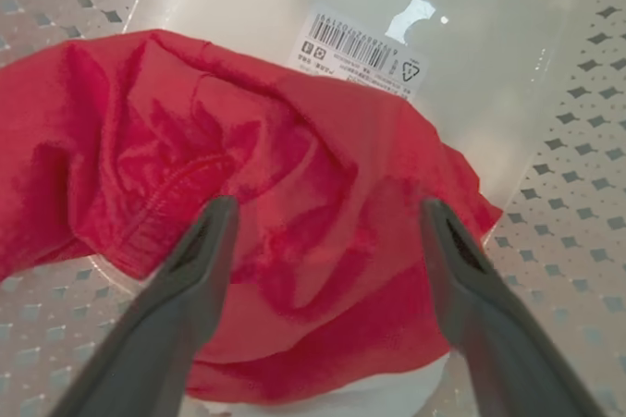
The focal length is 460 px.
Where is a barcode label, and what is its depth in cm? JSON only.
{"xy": [362, 55], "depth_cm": 21.6}
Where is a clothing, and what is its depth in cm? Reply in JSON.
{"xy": [206, 138], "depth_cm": 14.6}
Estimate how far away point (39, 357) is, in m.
0.14
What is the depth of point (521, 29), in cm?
21.7
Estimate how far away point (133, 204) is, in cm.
14.8
